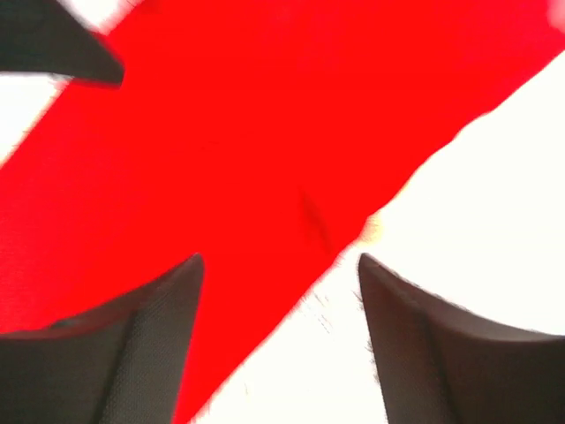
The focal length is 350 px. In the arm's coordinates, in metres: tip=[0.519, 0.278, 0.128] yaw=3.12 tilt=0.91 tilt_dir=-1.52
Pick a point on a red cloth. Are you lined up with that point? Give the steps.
Red cloth: at (263, 124)
Where the gripper would land if lowered vertically: (294, 247)
Gap right in the image: about -0.023 m
Gap up in the image: about 0.089 m
Image right, in the arm's axes = (cos(yaw), sin(yaw)) = (cos(3.12), sin(3.12)) = (-1.000, 0.022)
Image up, in the arm's axes = (-sin(yaw), cos(yaw)) = (-0.022, -1.000)
Move = gap right * image right + gap up * image up = -0.023 * (-1.000, 0.022) + 0.089 * (-0.022, -1.000) = (0.021, -0.090) m
Target = tip + move = (0.519, 0.278) + (0.021, -0.090) = (0.540, 0.188) m
Length of the move = sqrt(0.021^2 + (-0.090)^2) = 0.092 m
Lined up (within 0.02 m)? 0.092 >= 0.02, so no
